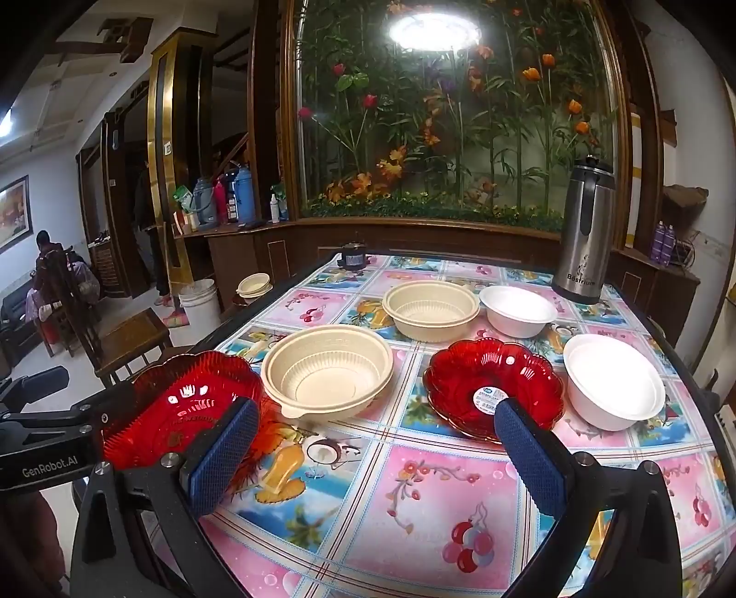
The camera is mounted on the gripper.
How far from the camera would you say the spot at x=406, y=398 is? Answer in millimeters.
308
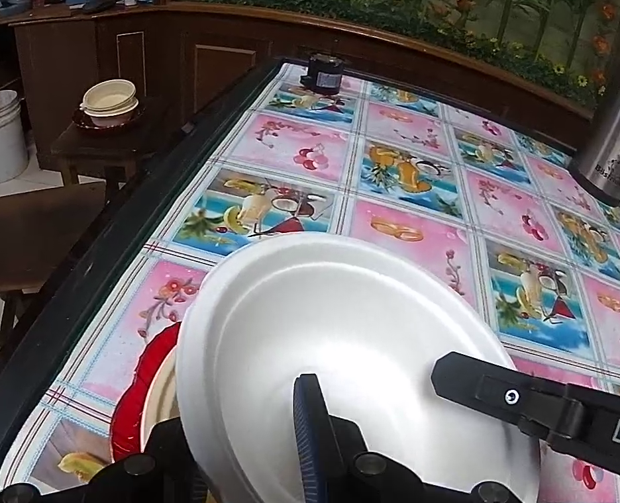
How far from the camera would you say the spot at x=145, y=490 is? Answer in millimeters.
65
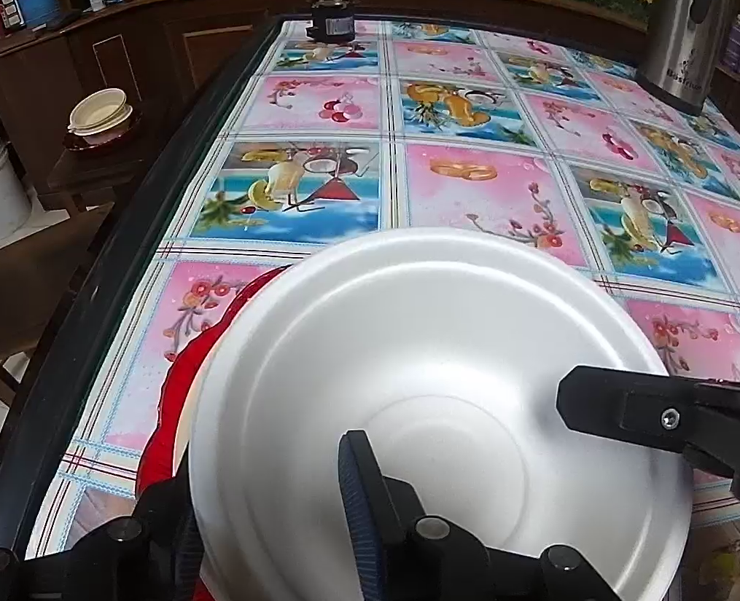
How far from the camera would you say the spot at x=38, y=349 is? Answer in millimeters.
219
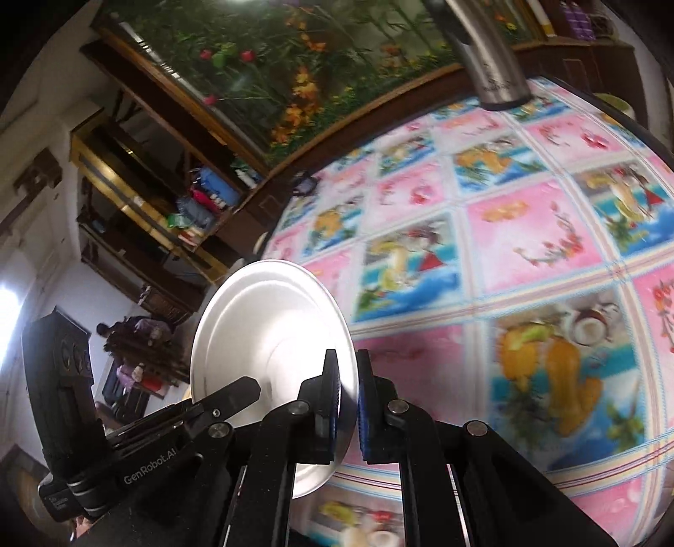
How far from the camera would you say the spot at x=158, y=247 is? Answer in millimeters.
3607
